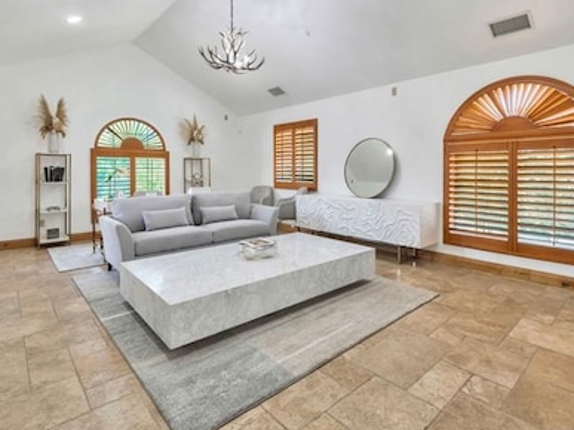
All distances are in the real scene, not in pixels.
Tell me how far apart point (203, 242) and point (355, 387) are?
9.33 feet

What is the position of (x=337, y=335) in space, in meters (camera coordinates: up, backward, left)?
(-0.84, -2.57, -0.38)

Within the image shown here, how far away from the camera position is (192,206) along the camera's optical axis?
4980 millimetres

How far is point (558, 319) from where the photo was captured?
2649 millimetres

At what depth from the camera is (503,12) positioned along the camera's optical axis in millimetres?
2910

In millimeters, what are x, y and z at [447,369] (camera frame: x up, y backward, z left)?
(-922, -2119, -980)

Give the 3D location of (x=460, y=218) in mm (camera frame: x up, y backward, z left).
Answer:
(-34, -4105, -2162)

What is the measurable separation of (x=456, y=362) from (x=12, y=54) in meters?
6.40

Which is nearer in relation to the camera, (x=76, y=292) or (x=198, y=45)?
(x=76, y=292)

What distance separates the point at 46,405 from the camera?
2097 mm

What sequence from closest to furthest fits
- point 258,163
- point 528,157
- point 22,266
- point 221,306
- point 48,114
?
1. point 221,306
2. point 528,157
3. point 22,266
4. point 48,114
5. point 258,163

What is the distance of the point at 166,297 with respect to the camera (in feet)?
8.12

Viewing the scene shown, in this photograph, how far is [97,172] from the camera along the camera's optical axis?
21.3 ft

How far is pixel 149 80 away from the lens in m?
6.78

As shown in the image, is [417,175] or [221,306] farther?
[417,175]

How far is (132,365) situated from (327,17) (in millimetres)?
3822

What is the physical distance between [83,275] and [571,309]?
4.91m

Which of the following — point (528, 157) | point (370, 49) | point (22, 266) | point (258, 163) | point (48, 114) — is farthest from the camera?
point (258, 163)

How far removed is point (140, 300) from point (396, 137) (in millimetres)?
3651

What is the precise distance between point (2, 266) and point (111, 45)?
3773mm

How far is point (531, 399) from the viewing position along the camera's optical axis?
182 centimetres

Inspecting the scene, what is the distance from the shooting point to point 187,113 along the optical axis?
286 inches

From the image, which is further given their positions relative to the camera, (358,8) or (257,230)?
(257,230)
